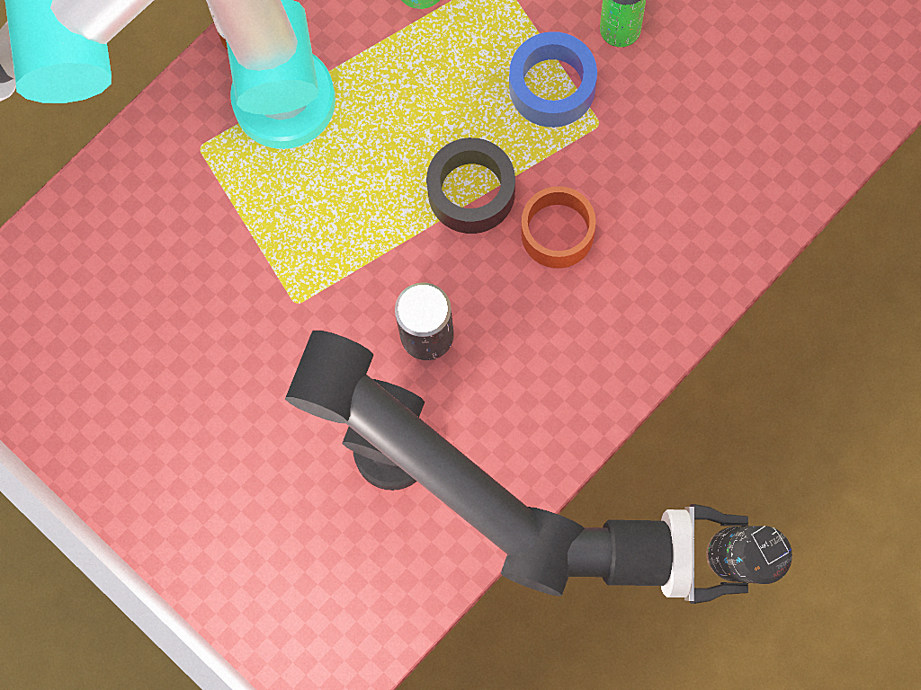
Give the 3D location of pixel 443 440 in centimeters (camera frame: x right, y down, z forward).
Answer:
(-1.8, 10.2, 196.2)

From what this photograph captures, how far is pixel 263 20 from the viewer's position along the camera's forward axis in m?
2.051

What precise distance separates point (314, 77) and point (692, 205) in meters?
0.500

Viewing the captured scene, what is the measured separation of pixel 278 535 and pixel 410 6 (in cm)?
70.4

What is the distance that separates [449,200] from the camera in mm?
2273

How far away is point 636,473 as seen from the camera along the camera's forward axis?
9.538 ft

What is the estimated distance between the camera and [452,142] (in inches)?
90.24

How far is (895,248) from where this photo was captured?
2990mm

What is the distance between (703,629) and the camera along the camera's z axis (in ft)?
9.327

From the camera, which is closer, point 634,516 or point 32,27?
point 32,27

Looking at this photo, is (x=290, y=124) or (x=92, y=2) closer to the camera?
(x=92, y=2)

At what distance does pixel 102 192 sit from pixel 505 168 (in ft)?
1.682

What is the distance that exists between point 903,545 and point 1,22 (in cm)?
172.1

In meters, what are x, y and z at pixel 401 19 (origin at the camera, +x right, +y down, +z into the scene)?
(-0.076, -0.422, 2.389)

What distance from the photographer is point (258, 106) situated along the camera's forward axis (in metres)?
2.225

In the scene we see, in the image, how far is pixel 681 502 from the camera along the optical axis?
9.494 feet
